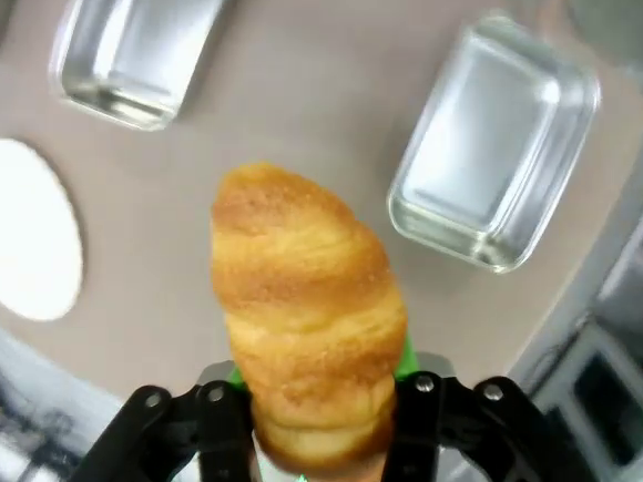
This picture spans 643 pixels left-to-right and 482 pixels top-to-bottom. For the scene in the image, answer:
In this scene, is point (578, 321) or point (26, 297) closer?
point (26, 297)

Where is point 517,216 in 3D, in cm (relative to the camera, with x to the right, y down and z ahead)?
(17.1, -2.2, 32.2)

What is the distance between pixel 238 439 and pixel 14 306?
0.508 m

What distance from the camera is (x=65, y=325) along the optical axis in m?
0.429

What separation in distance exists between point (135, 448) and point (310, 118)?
0.287 metres

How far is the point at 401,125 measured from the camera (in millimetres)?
318

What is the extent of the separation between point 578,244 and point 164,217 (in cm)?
40.7

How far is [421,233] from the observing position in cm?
31.6

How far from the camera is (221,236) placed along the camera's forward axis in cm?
10.0

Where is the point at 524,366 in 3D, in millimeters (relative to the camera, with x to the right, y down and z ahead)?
(811, 497, 1403)

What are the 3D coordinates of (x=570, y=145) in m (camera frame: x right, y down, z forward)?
(0.198, -0.076, 0.270)

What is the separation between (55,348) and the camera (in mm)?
449

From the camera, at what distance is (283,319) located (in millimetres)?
94

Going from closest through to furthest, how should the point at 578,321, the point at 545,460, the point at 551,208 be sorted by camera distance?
1. the point at 545,460
2. the point at 551,208
3. the point at 578,321

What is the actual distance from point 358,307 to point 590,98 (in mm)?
283

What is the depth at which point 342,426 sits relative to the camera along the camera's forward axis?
0.094 meters

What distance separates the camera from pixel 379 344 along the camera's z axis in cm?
9.8

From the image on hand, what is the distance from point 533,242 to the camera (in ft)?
0.942

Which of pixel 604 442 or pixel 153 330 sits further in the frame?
pixel 604 442

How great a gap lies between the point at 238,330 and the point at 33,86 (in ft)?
1.329

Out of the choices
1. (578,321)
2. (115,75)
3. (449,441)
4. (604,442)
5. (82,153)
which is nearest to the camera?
(449,441)

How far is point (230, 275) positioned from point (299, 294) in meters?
0.018
